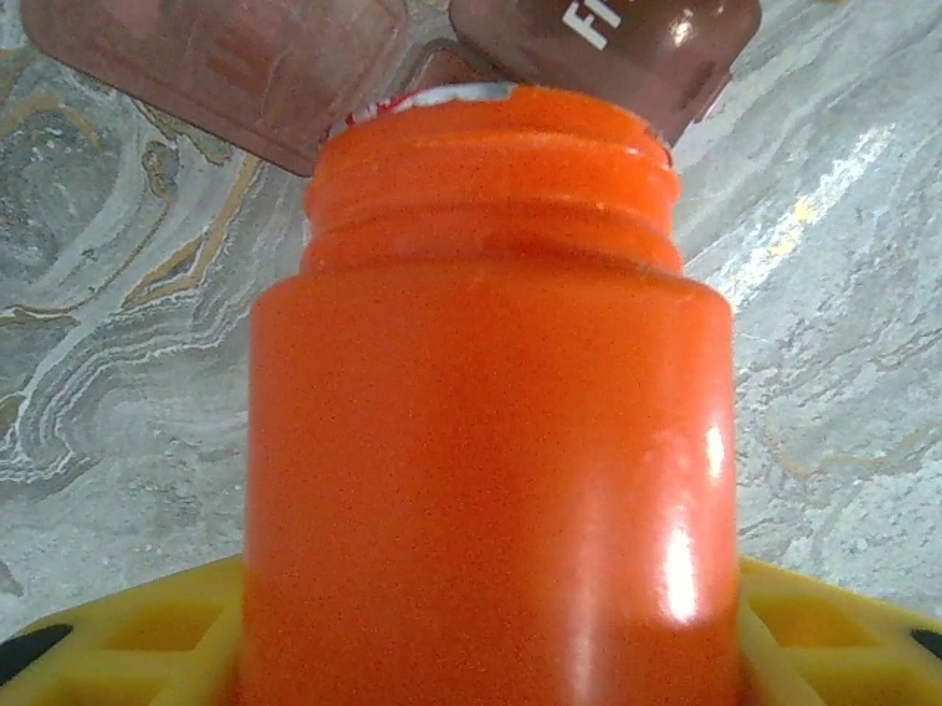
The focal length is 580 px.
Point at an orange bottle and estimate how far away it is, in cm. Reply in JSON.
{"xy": [492, 484], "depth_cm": 5.0}
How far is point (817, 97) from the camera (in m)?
0.10
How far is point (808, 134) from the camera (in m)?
0.11
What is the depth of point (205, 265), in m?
0.11
